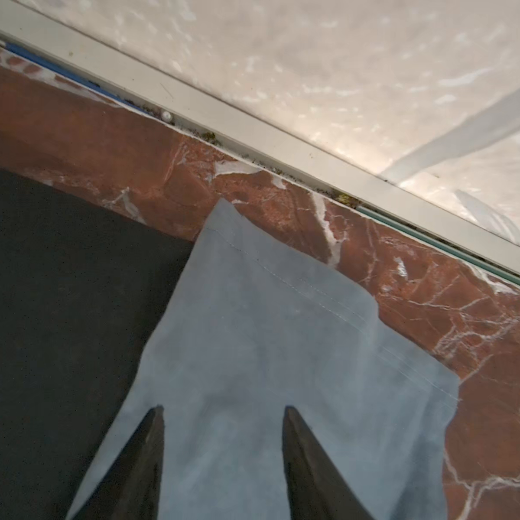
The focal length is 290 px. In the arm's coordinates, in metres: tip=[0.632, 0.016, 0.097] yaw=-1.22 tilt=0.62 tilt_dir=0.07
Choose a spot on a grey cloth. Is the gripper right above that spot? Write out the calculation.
Grey cloth: pixel (272, 334)
Going straight down, the gripper lands at: (200, 383)
Gap right in the picture ≈ 0.039 m
Gap up in the picture ≈ 0.021 m
Picture right, in the arm's axes = (cos(yaw), sin(yaw)) = (cos(-1.22), sin(-1.22)) = (0.344, -0.939)
Picture up, in the arm's axes = (-sin(yaw), cos(yaw)) = (0.939, 0.344)
Move = gap right × picture right + gap up × picture up = 0.039 × (0.344, -0.939) + 0.021 × (0.939, 0.344) = (0.033, -0.029) m
New position = tip + move = (0.632, 0.016) + (0.033, -0.029) = (0.665, -0.013) m
Distance to move = √(0.033² + (-0.029)²) = 0.044 m
Lined up (within 0.02 m)? 0.044 ≥ 0.02, so no
